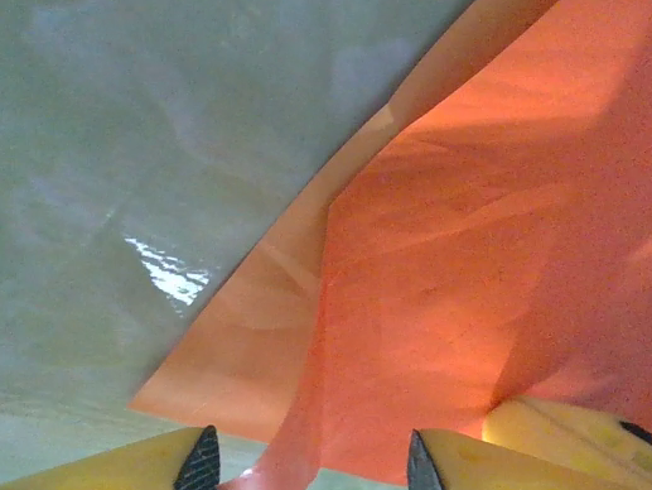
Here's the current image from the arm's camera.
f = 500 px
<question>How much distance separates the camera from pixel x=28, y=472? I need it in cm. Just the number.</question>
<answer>9.6</answer>
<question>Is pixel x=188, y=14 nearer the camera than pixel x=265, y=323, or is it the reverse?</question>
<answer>pixel x=188, y=14</answer>
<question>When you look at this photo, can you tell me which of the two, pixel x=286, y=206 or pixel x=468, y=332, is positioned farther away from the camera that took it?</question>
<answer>pixel x=468, y=332</answer>
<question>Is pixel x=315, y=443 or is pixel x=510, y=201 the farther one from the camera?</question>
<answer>pixel x=315, y=443</answer>
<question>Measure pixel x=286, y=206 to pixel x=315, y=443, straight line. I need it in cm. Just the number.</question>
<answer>7.5</answer>
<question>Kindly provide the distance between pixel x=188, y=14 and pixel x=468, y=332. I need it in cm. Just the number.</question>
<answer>10.2</answer>
